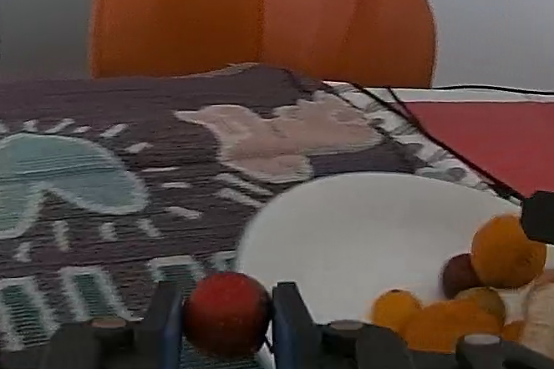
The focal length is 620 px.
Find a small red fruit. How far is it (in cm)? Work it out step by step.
Position in the image: (226, 316)
Edges: (216, 357), (236, 273)
Size in the image = sqrt((236 - 216)^2 + (357 - 273)^2) = 86 px
True size ≈ 1.9 cm
Distance = focal length * true size / size in the image = 620 * 1.9 / 86 = 13.7 cm
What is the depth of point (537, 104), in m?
0.630
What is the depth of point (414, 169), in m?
0.401
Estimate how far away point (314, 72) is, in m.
0.818
